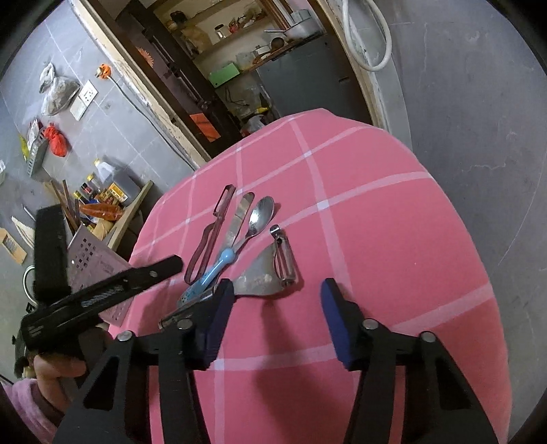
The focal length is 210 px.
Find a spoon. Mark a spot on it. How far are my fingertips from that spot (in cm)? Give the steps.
Where the fingertips would meet: pixel (276, 288), depth: about 12.9 cm
Spoon: pixel (263, 213), depth: about 20.1 cm
Ahead = object depth - fingertip depth = 20.1 - 12.9 = 7.2 cm
Right of the fingertips: about -1.2 cm
Down from the fingertips: about -5.3 cm
Distance = sqrt(ahead^2 + right^2 + down^2) = sqrt(7.2^2 + (-1.2)^2 + (-5.3)^2) = 9.0 cm
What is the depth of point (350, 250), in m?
0.128
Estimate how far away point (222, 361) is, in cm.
13.0
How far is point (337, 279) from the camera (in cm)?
12.1
